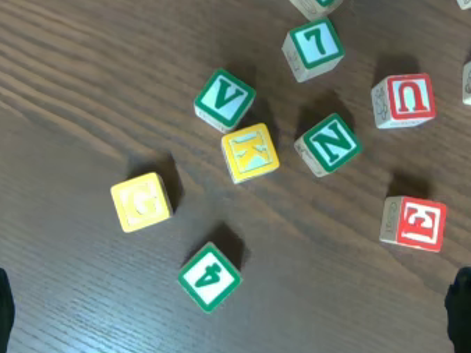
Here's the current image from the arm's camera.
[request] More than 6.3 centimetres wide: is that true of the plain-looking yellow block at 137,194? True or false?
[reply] false
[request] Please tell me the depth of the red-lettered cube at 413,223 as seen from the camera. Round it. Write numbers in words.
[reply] twenty-eight centimetres
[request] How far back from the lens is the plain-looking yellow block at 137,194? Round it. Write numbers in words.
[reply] twenty-eight centimetres
